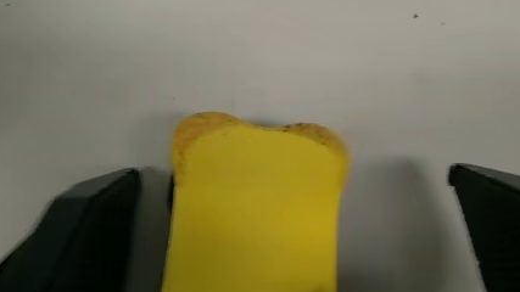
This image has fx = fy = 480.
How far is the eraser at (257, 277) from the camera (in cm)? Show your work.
Real size ~ 3.2 cm
Opposite edges: (164, 273), (337, 282)
Size in the image = sqrt((337 - 164)**2 + (282 - 273)**2) = 173 px
Depth = focal length * real size / size in the image = 480 * 3.2 / 173 = 8.9 cm
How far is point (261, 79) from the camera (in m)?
0.118
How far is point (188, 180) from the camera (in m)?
0.092
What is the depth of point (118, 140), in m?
0.109
